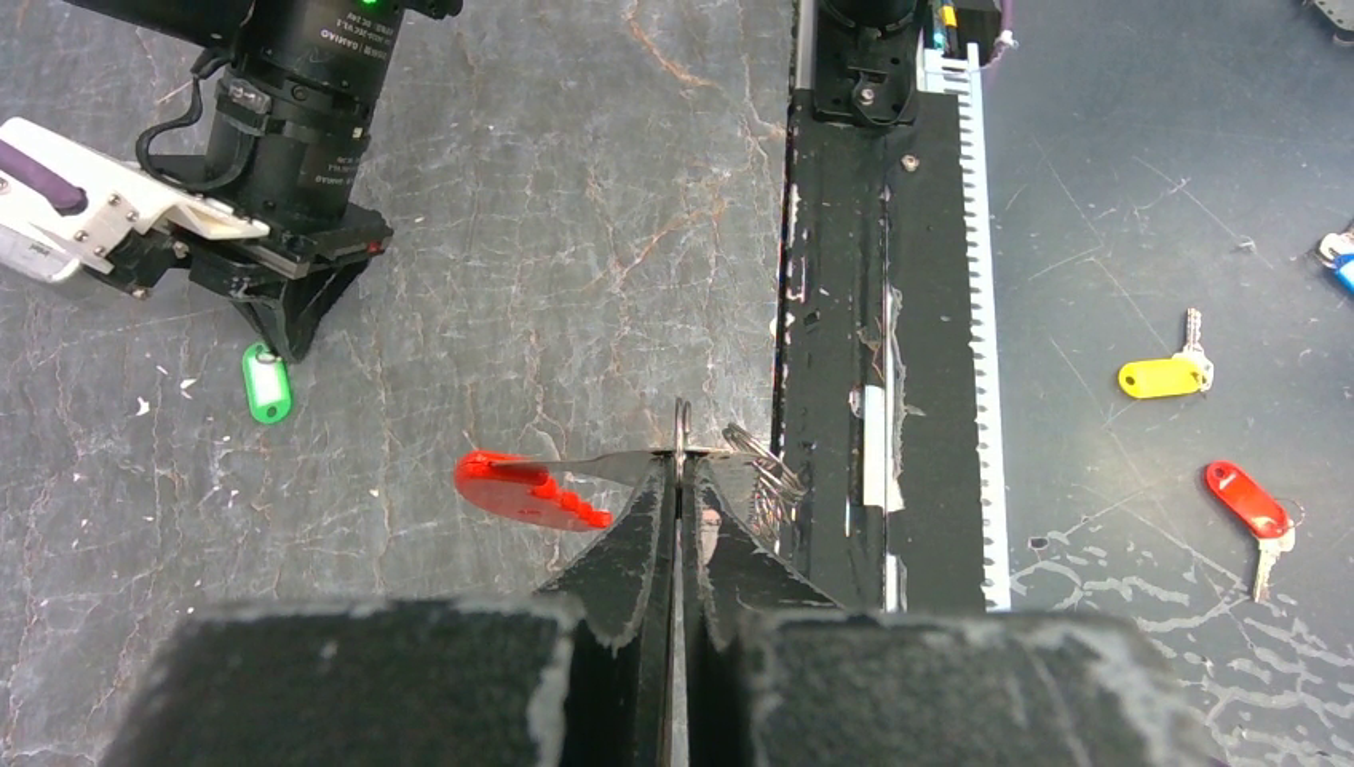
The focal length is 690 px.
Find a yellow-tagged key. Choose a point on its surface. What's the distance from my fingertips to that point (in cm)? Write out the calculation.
Where the fingertips would meet: at (678, 472), depth ≈ 14.9 cm
Yellow-tagged key: at (1153, 376), depth ≈ 40.3 cm
Forward = object depth - fingertip depth = 40.3 - 14.9 = 25.4 cm
Right of the fingertips ≈ 27.6 cm
Down from the fingertips ≈ -2.4 cm
Distance = √(forward² + right² + down²) = √(25.4² + 27.6² + (-2.4)²) = 37.6 cm
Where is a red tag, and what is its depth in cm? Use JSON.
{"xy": [1228, 480], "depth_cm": 38.5}
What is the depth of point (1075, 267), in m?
0.430
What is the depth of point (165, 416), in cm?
37.7
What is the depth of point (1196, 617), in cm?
36.4
